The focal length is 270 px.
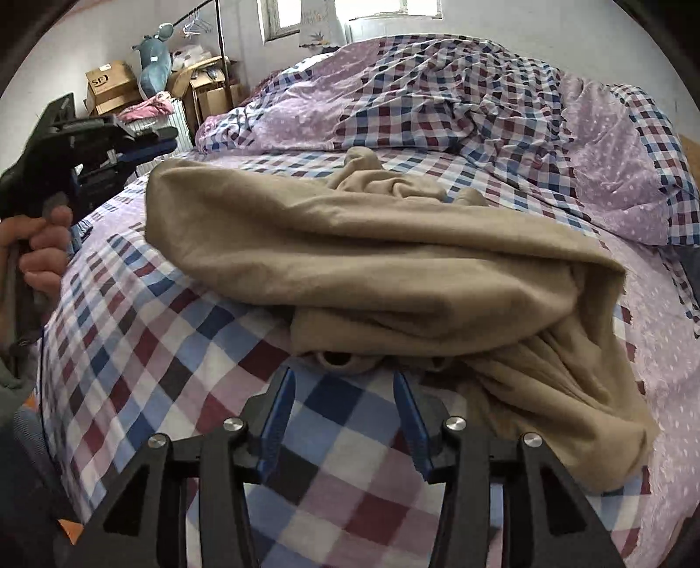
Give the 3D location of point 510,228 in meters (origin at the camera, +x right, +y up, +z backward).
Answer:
(0.103, 0.047, -0.141)

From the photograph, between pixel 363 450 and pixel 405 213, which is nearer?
pixel 363 450

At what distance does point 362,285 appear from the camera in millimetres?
131

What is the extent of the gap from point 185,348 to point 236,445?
0.117m

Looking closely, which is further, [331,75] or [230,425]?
[331,75]

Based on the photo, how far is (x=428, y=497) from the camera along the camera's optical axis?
0.100 metres

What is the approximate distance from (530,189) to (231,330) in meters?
0.507

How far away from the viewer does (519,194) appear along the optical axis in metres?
0.361

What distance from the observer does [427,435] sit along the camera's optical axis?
7.3cm

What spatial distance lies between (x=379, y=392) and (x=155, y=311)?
0.189 m

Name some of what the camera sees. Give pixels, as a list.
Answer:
- cardboard boxes (109,85)

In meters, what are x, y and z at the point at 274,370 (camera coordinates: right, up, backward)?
(-0.041, -0.039, -0.149)

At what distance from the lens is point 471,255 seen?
0.140 m

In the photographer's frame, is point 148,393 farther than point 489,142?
No

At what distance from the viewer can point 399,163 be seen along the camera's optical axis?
0.416 meters

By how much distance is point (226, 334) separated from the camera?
16.6 cm

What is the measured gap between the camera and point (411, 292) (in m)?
0.125

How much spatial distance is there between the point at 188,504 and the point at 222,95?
165.4 centimetres
